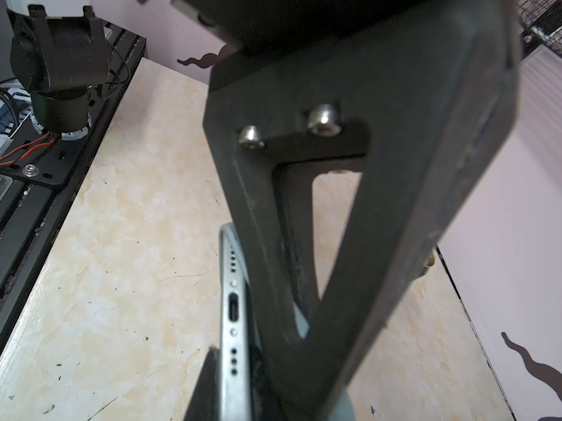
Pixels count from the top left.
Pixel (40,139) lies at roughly 11.4 inches from the camera.
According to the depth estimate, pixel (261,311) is 2.8 inches from the camera.
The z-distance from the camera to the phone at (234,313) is 3.0 inches.
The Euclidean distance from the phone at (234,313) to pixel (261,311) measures 0.4 inches.
